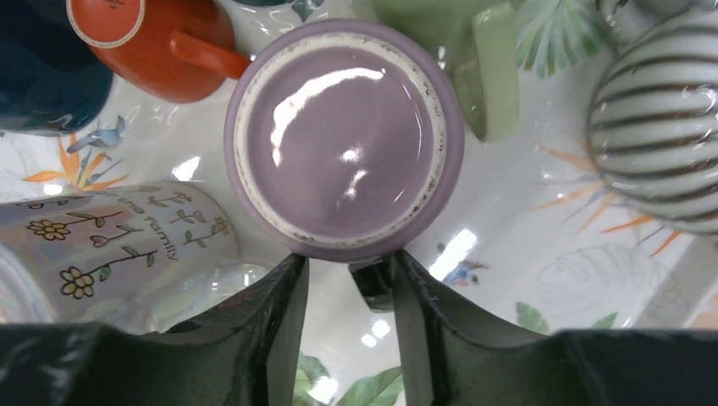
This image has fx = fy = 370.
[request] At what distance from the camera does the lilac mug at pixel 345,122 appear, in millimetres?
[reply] 119 mm
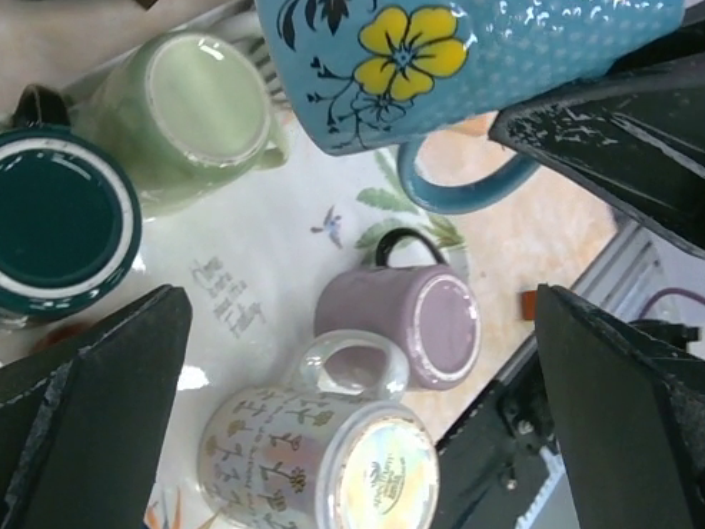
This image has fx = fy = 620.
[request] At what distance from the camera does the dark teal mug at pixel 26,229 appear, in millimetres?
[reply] 254 mm
